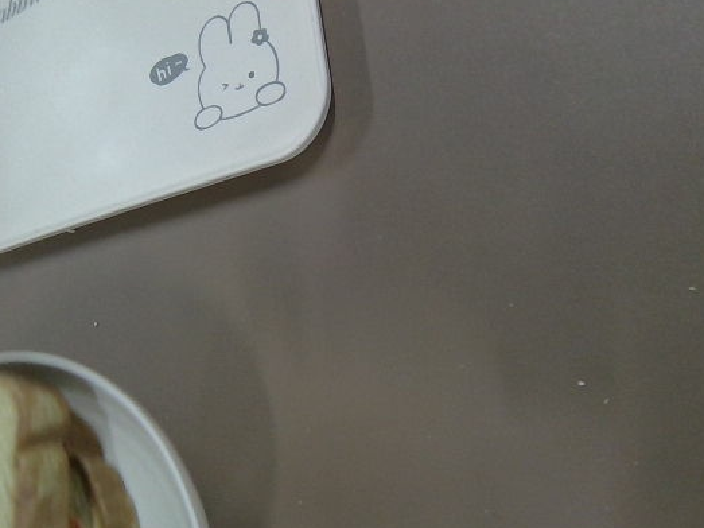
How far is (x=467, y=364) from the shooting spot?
0.28 meters

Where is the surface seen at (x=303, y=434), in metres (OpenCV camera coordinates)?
(-0.024, 0.084, 0.308)

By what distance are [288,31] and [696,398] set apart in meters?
0.26

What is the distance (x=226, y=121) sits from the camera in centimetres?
34.3

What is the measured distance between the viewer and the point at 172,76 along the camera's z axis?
0.36m

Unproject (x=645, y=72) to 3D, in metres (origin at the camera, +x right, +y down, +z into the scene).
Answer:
(0.119, -0.078, 0.256)

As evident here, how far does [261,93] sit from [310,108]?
0.115 ft

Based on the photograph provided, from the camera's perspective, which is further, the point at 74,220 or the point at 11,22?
the point at 11,22

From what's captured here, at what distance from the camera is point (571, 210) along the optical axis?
264 mm

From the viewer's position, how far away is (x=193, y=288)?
13.63 inches

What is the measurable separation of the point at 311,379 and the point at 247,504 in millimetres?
75

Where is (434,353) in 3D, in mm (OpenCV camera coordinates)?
(37, 41, 284)

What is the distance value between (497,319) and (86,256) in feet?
0.84

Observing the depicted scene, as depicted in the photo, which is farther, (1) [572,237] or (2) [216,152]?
(2) [216,152]

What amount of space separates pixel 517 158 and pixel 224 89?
0.17 m

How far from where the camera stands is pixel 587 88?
0.870 ft

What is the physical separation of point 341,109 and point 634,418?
0.634 feet

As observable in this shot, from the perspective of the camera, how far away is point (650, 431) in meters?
0.24

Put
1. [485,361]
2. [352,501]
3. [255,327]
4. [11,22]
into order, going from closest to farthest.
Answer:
1. [485,361]
2. [352,501]
3. [255,327]
4. [11,22]

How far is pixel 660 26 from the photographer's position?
0.26m

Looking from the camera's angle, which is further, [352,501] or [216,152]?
[216,152]

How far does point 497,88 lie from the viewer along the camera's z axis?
0.924 ft

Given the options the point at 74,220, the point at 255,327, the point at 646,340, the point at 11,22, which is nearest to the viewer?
the point at 646,340
